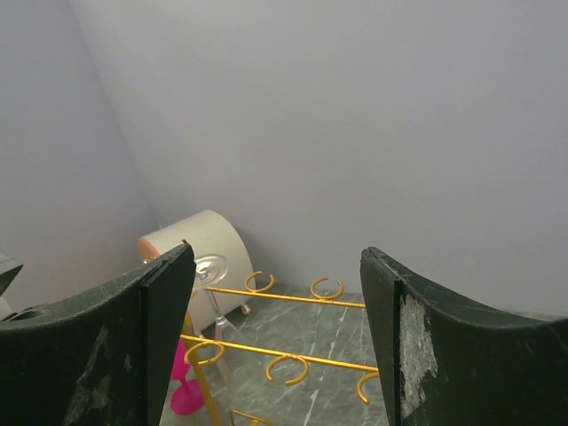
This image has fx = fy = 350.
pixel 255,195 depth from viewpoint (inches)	32.6
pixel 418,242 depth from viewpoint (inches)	28.6
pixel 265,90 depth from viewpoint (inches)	27.4
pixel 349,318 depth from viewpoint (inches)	30.6
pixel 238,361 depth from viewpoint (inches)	28.4
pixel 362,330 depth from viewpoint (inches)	29.1
